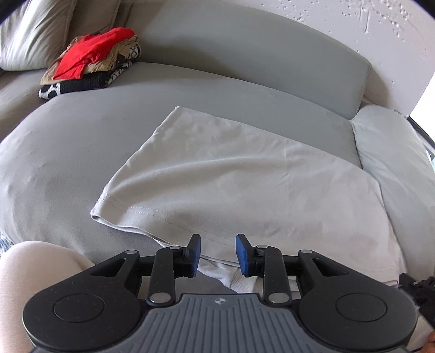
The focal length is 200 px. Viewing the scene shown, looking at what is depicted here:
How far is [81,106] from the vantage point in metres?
0.328

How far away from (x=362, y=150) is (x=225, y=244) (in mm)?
486

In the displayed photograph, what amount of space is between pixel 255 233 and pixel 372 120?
0.583 meters

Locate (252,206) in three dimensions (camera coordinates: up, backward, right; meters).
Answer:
(-0.018, -0.245, 0.039)

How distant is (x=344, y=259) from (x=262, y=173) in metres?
0.168

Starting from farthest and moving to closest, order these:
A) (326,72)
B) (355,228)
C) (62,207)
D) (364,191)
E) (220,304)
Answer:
(326,72) → (364,191) → (355,228) → (62,207) → (220,304)

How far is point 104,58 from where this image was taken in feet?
1.149

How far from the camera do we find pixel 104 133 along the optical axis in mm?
283

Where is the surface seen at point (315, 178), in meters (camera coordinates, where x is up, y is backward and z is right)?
(0.023, -0.321, 0.160)

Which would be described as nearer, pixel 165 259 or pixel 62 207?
pixel 165 259

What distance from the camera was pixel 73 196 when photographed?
19.7cm

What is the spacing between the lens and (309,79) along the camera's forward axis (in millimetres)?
519

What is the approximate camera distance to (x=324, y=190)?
1.005 feet

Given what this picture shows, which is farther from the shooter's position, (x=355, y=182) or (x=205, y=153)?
(x=355, y=182)

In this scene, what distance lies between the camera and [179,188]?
231 mm

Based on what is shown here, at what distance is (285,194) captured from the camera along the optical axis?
27.4 centimetres

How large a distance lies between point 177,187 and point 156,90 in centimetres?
30.8
